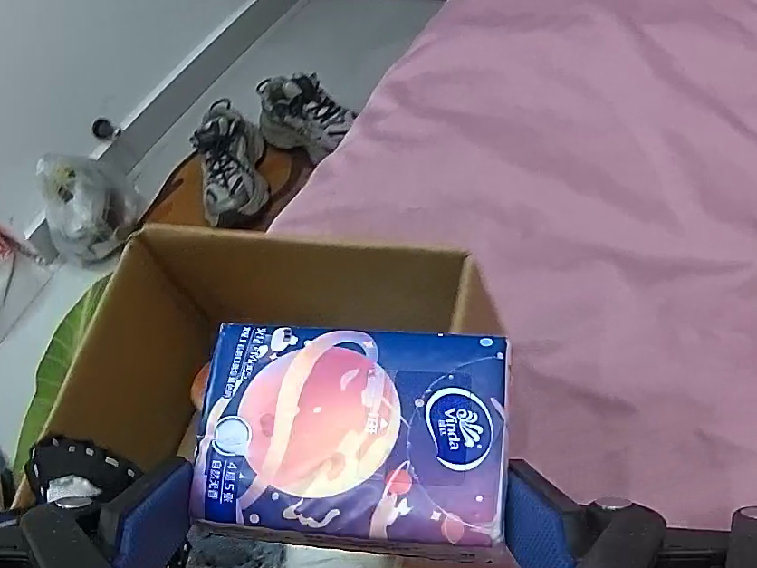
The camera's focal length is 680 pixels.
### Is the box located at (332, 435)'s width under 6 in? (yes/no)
Yes

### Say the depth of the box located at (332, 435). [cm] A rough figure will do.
Approximately 13 cm.

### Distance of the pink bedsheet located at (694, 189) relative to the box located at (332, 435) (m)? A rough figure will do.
Approximately 0.28 m.

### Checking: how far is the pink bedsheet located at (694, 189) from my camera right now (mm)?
It's roughly 316 mm from the lens.

